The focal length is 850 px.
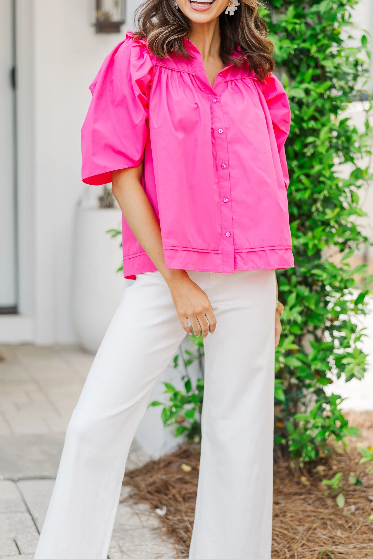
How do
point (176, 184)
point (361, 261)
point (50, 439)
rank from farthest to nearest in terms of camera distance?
point (361, 261) > point (50, 439) > point (176, 184)

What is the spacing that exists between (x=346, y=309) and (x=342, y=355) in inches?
5.9

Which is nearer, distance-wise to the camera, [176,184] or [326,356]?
[176,184]

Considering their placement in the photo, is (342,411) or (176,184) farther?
(342,411)

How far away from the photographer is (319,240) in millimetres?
2730

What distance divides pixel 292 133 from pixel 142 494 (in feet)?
4.15

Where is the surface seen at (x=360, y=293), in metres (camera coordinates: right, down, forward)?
(0.55, 0.05, 2.68)

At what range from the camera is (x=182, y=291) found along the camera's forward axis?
72.1 inches

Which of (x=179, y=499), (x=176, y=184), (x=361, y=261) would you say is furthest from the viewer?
(x=361, y=261)

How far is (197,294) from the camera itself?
6.04ft

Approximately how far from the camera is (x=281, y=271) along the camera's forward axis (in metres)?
2.77

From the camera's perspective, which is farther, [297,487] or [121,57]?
[297,487]

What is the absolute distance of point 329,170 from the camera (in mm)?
2642

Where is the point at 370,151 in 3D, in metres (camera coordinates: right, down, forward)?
(0.59, -0.41, 2.73)

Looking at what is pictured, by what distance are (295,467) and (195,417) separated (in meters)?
0.40

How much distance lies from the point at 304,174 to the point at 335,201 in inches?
5.2

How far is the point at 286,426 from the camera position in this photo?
114 inches

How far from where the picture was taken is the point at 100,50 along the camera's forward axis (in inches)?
191

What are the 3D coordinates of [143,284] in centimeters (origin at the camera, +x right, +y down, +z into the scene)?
(-10, 1, 194)

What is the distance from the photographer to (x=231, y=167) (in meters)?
1.85

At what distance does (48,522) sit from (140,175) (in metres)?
0.79

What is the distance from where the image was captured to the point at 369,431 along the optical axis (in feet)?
11.5

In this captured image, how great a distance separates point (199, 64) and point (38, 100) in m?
3.07
